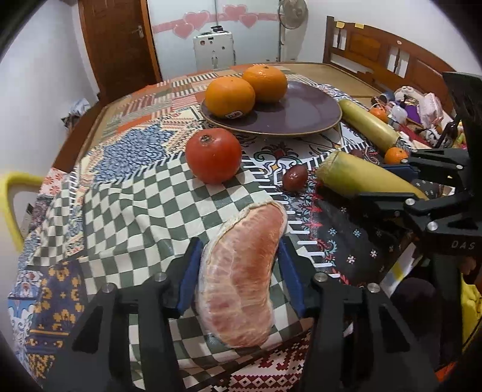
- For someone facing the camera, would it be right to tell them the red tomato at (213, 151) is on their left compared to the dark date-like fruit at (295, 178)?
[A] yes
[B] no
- B
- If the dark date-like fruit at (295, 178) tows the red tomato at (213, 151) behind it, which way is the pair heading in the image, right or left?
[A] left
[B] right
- B
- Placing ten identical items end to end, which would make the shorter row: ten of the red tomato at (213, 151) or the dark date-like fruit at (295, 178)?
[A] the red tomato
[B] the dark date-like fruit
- B
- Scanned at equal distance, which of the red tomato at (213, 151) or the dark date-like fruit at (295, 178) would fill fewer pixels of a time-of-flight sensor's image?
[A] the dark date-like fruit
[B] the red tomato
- A
